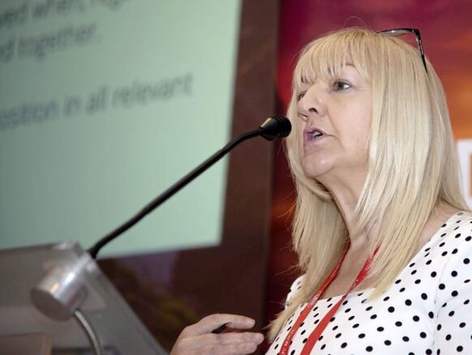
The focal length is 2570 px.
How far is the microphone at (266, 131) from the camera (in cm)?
349.3
